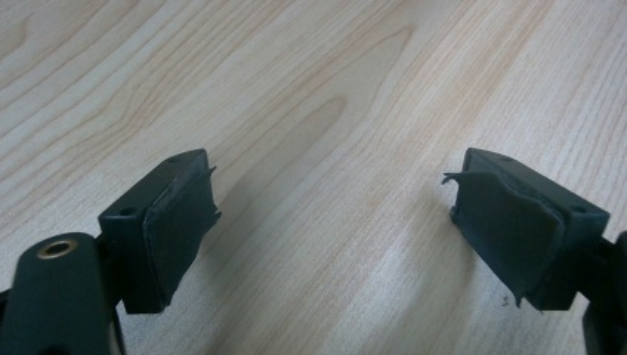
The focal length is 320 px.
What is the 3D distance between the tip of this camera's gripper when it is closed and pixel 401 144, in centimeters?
2.8

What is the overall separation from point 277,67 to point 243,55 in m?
0.015

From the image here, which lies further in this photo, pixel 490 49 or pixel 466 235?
pixel 490 49

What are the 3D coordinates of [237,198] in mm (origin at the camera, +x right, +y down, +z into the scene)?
(-25, 7, 105)

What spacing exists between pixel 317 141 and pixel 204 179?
4.3 cm

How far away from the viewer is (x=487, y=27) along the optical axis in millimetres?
138

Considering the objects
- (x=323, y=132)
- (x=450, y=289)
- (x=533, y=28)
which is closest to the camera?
(x=450, y=289)

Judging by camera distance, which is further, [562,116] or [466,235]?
[562,116]

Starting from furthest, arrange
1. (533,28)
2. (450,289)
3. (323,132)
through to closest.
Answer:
(533,28) > (323,132) > (450,289)

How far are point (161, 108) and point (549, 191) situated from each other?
0.122 metres

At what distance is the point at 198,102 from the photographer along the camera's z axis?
0.120m

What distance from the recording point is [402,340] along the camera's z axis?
89mm

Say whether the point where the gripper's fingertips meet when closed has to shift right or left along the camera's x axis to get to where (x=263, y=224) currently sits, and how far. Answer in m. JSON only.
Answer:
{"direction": "left", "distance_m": 0.020}

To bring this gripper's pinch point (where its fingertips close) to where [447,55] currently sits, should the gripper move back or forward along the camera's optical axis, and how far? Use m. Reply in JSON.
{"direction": "forward", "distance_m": 0.023}

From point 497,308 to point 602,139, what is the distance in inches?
3.03

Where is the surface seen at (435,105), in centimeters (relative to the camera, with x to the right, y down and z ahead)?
(4.6, -2.7, 12.1)

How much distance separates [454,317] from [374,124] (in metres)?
0.067

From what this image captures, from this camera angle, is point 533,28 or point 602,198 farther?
point 533,28

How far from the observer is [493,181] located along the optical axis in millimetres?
78

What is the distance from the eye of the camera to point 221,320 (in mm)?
91

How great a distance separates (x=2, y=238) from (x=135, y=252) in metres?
0.071

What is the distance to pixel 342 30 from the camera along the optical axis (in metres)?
0.136

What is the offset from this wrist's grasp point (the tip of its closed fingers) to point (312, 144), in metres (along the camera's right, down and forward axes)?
(-0.005, -0.007, 0.006)

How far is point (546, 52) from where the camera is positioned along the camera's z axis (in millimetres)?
133

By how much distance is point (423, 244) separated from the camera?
100mm

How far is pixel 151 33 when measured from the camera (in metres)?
0.134

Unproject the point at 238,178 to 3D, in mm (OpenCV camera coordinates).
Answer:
(-25, 0, 108)
